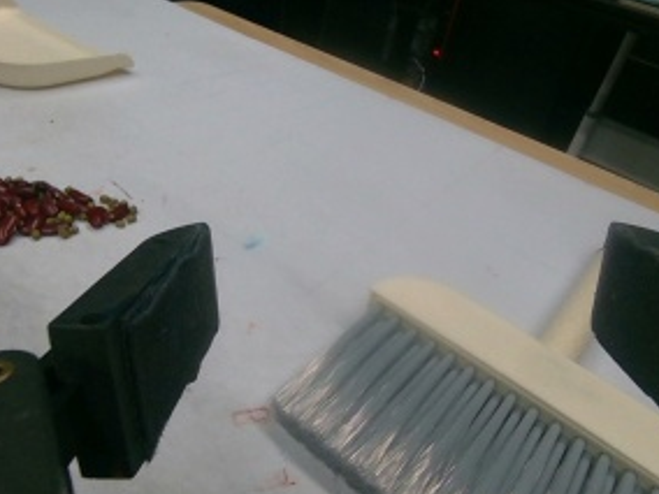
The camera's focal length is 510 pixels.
> Determine whether the spot at column 544, row 112 or the spot at column 472, row 388 is closer to the camera.
The spot at column 472, row 388 is nearer.
> What distance is the spot at column 100, row 432 from the camera at? Round it.
Approximately 7 cm.
> The spot at column 384, row 413 nearer to the lens than the spot at column 353, row 105?
Yes.
> What's the depth of the spot at column 179, row 77 in this frame? Round it.
Roughly 45 cm from the viewpoint.
